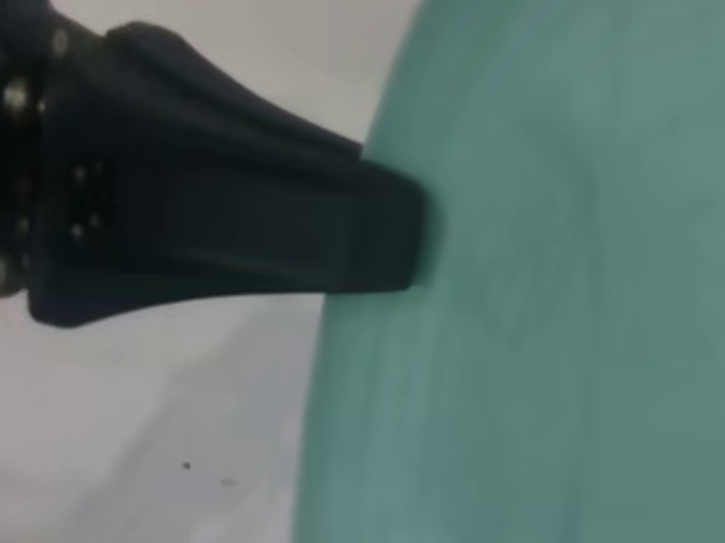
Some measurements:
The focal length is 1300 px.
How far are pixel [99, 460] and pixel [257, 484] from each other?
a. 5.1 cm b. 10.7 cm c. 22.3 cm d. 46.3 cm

b

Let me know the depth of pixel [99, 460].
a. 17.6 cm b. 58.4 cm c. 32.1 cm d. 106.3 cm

b

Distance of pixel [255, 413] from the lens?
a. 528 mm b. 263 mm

a

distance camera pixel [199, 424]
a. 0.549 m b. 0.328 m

a

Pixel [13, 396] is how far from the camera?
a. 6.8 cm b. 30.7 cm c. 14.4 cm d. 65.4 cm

d

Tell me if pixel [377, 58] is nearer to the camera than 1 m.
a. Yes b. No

a

